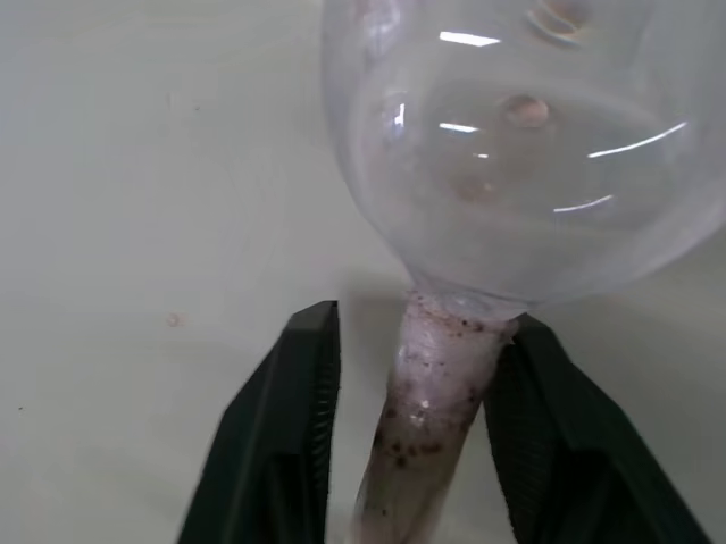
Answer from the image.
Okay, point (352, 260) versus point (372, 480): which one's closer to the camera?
point (372, 480)
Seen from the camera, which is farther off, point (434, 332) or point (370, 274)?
point (370, 274)
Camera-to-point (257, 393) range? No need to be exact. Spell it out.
seven centimetres
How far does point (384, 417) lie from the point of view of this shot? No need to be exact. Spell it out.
eight centimetres
